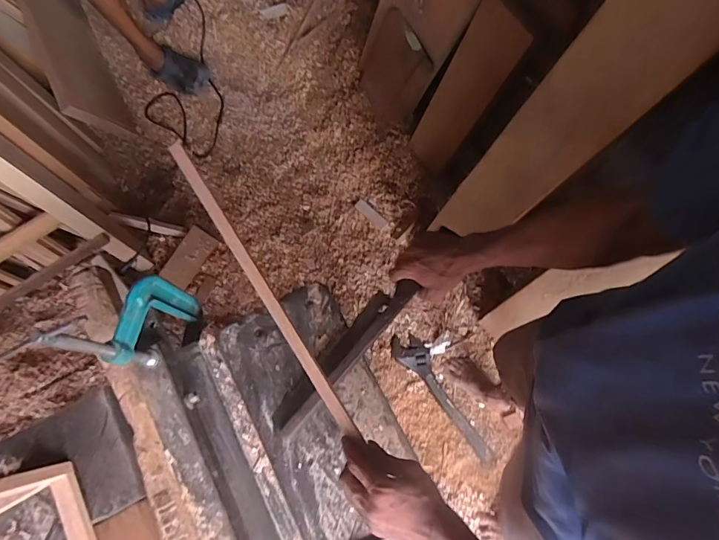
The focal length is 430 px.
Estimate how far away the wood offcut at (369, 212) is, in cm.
141.5
